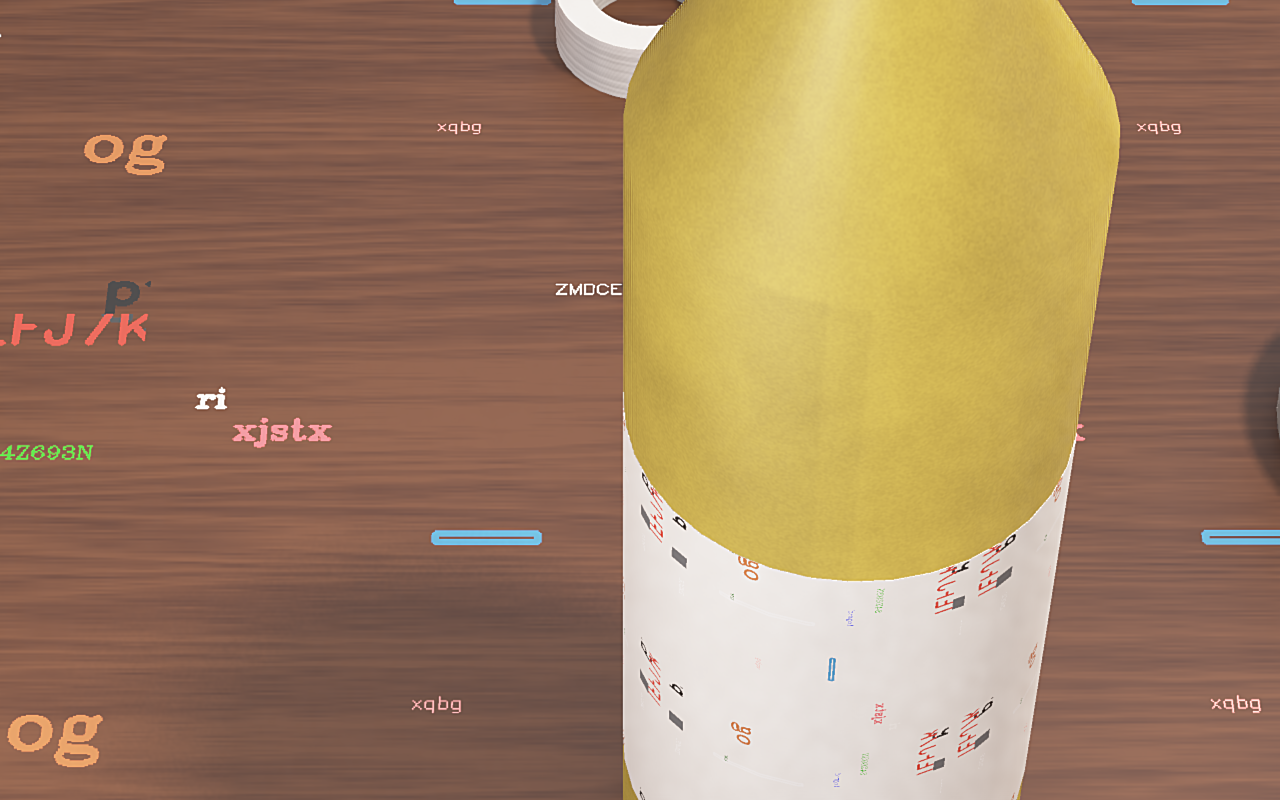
<question>How distant is the surface at (647, 380) from the surface at (730, 734)? Use millimeters. Just the number.</question>
<answer>91</answer>
<question>How far away does the surface at (730, 734) sit from the point where this was shot? Use millimeters. Just the number.</question>
<answer>717</answer>
<question>Given the surface at (223, 286) and the surface at (647, 380), return the one farther from the camera.</question>
<answer>surface at (223, 286)</answer>
<question>Depth of the surface at (60, 53) from the viewer? Use millimeters. Just the number.</question>
<answer>974</answer>
<question>please estimate depth for the surface at (793, 762)
Use millimeters. Just the number.</question>
<answer>716</answer>
<question>From where the camera stands, is the surface at (606, 702) or the surface at (826, 362) closer?</question>
<answer>surface at (826, 362)</answer>
